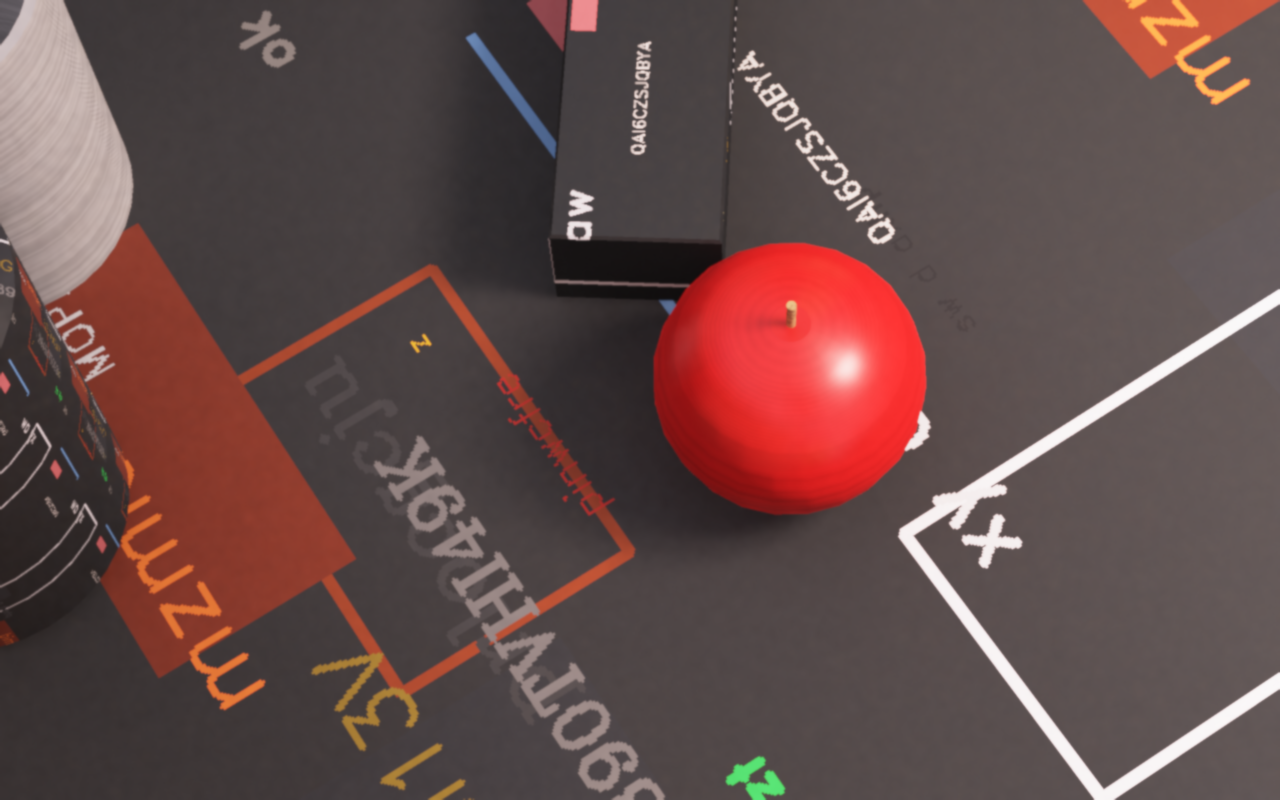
Please determine how far apart the spot at pixel [755, 106] and the spot at pixel [816, 247] are. Use inches. Tell me briefly. Just about 3.6 inches.
depth of the spot at pixel [630, 144]
Use inches. Tell me briefly. I'd estimate 28.5 inches.
How far back from the lens is the spot at pixel [722, 210] in inches? Tell me briefly. The camera is 28.2 inches from the spot at pixel [722, 210].
The spot at pixel [755, 106] is how far from the camera in inches? Tell me briefly. Depth: 30.3 inches.
what depth is the spot at pixel [1175, 124] at
Use inches. Tell me briefly. Looks like 30.0 inches.
